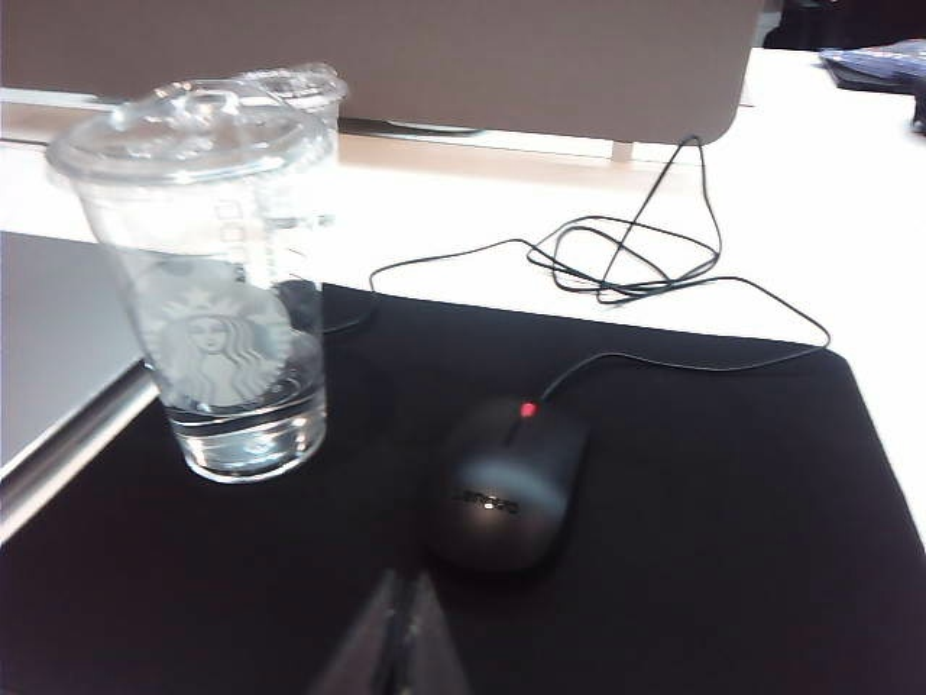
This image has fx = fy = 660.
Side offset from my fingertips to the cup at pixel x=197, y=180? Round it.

Left 8 centimeters.

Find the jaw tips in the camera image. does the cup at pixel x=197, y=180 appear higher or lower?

Higher.

